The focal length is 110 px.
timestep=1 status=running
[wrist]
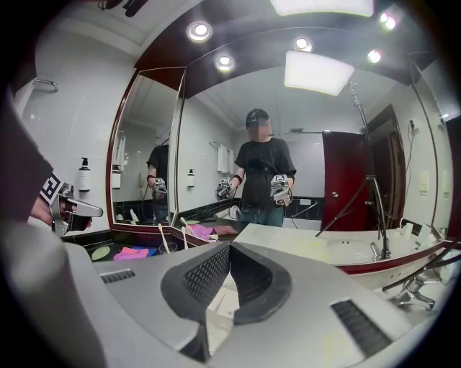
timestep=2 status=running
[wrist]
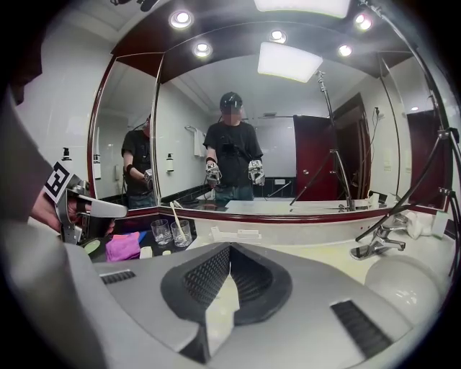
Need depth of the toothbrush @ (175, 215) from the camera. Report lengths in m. roughly 0.44m
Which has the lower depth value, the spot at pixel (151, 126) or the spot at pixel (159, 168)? the spot at pixel (151, 126)
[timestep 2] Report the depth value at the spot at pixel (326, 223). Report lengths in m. roughly 0.32m
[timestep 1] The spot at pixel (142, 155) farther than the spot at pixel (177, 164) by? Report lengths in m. roughly 0.57m
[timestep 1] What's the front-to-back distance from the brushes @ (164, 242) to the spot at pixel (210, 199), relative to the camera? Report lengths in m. roughly 0.90m
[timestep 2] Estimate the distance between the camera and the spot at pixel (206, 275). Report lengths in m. roughly 0.07m
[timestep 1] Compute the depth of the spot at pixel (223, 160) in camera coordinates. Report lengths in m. roughly 1.42m
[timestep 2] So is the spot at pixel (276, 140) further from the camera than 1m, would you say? yes
